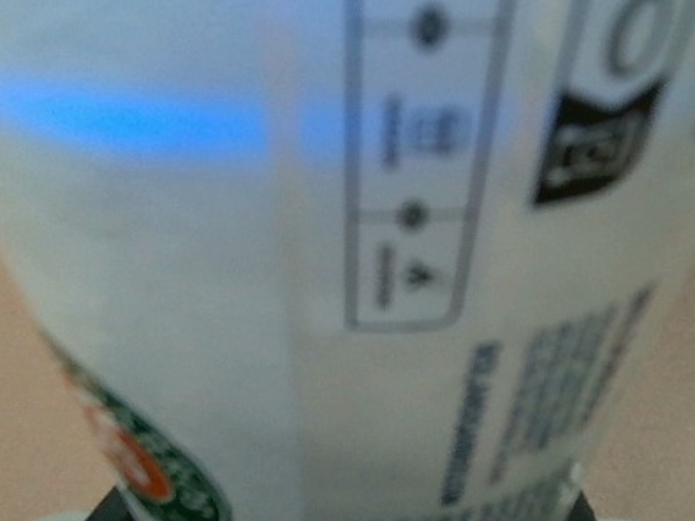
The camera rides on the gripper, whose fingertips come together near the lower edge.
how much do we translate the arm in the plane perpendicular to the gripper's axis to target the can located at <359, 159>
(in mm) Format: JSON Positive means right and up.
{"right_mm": 8, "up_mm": 78}
